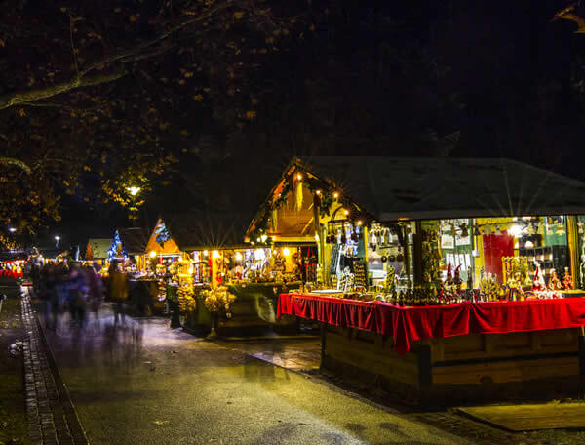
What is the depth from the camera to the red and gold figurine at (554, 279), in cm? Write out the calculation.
Edges: (552, 269), (555, 290)
True size parallel to the image plane ≈ 35.3 cm
Apparent size = √((555 - 552)² + (290 - 269)²) = 21 px
Focal length ≈ 560 px
Depth = focal length · true size / apparent size = 560 · 35.3 / 21 = 941.3 cm
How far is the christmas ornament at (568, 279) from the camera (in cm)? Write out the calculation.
Edges: (566, 267), (568, 290)
True size parallel to the image plane ≈ 37.9 cm
Apparent size = √((568 - 566)² + (290 - 267)²) = 23 px
Depth = focal length · true size / apparent size = 560 · 37.9 / 23 = 922.8 cm
